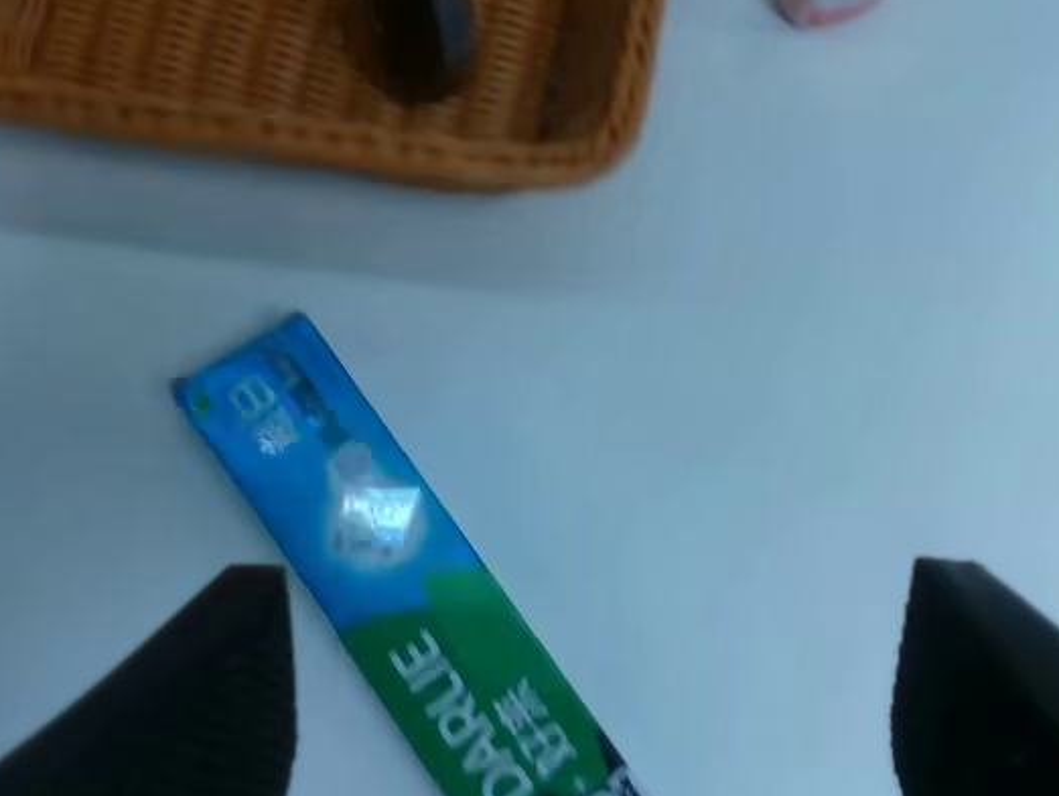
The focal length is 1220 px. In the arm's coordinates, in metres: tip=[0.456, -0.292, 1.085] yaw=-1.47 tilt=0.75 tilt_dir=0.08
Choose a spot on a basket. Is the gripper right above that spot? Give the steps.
Basket: at (587, 143)
Where the gripper would land: (557, 775)
Gap right in the image ~ 0.011 m
Gap up in the image ~ 0.210 m
Image right, in the arm's axes = (cos(yaw), sin(yaw)) = (cos(-1.47), sin(-1.47)) = (0.101, -0.995)
Image up, in the arm's axes = (-sin(yaw), cos(yaw)) = (0.995, 0.101)
Move = gap right * image right + gap up * image up = 0.011 * (0.101, -0.995) + 0.210 * (0.995, 0.101) = (0.210, 0.010) m
New position = tip + move = (0.456, -0.292) + (0.210, 0.010) = (0.666, -0.282) m
Length of the move = sqrt(0.210**2 + 0.010**2) = 0.210 m
Lined up (within 0.02 m)? 0.210 >= 0.02, so no
